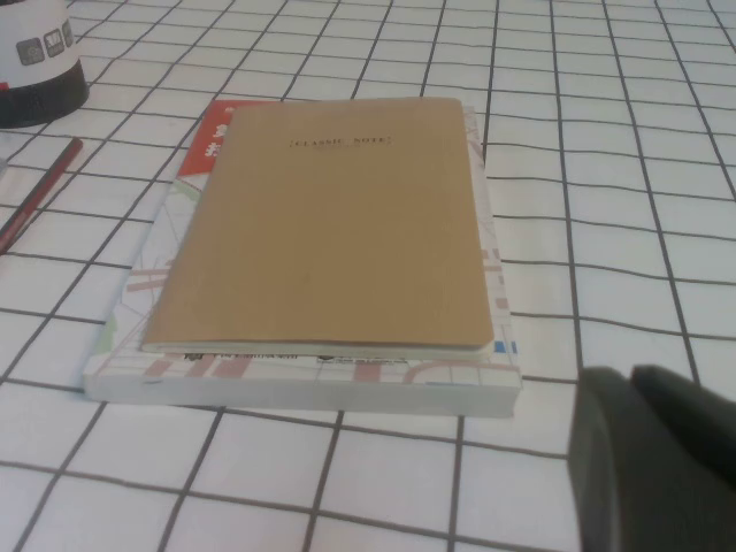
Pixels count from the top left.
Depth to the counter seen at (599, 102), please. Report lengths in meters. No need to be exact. About 0.50 m from the camera.
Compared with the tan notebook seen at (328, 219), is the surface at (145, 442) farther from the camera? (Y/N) N
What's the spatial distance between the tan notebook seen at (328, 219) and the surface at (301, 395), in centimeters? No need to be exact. Around 10 cm, point to point.
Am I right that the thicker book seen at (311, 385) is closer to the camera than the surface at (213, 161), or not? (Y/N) Y
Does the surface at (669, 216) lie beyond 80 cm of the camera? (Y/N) N
